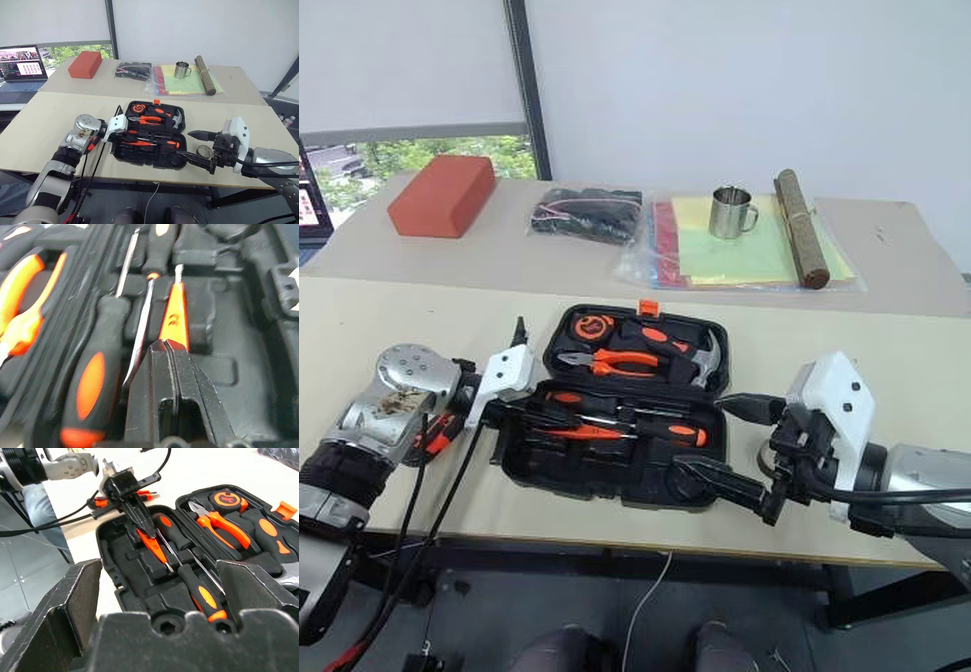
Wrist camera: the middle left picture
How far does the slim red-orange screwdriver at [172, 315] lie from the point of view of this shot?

11.6 centimeters from the camera.

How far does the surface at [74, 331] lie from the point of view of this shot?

11.2 centimeters from the camera.

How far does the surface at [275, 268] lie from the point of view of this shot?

12.4 centimeters from the camera.

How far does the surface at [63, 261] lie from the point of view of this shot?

14.5 centimeters from the camera.

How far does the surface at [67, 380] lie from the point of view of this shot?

10.1 centimeters from the camera.

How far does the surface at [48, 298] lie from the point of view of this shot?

12.7 centimeters from the camera.

